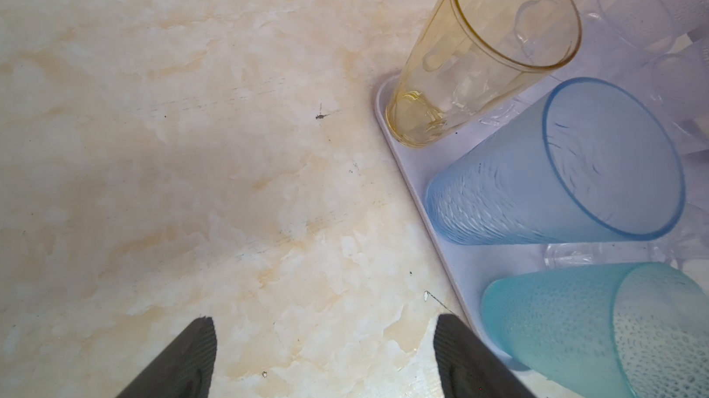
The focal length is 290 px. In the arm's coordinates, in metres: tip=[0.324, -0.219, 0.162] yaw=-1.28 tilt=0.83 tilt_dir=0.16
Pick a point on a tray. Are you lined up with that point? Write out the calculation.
Tray: at (473, 264)
Going straight down, the gripper lands at: (293, 305)
Error right in the image ≈ 0.162 m
Error up in the image ≈ 0.030 m
Image right, in the arm's axes = (cos(yaw), sin(yaw)) = (cos(-1.28), sin(-1.28)) = (0.287, -0.958)
Image up, in the arm's axes = (-sin(yaw), cos(yaw)) = (0.958, 0.287)
Move = error right * image right + error up * image up = 0.162 * (0.287, -0.958) + 0.030 * (0.958, 0.287) = (0.075, -0.147) m
Goal = tip + move = (0.324, -0.219) + (0.075, -0.147) = (0.399, -0.366) m
Length of the move = sqrt(0.075^2 + (-0.147)^2) = 0.165 m
Lined up (within 0.02 m)? 0.165 >= 0.02, so no
